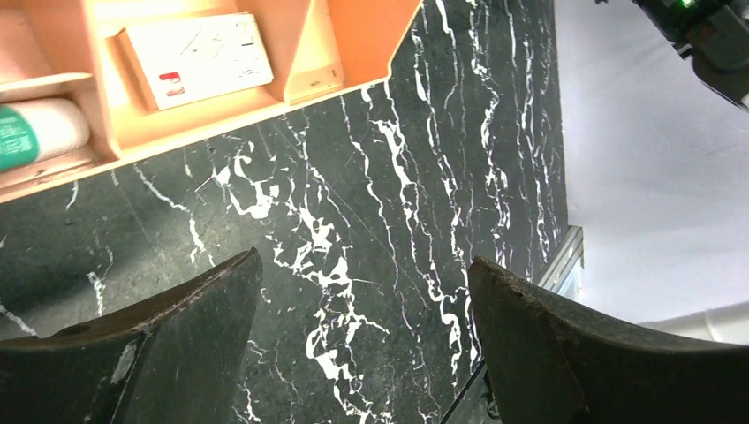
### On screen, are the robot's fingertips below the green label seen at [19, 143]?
Yes.

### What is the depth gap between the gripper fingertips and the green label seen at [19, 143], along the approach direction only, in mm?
Still 12 mm.

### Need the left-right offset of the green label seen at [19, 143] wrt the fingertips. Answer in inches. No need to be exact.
4 in to the left, more or less.

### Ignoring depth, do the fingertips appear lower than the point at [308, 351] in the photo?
No.

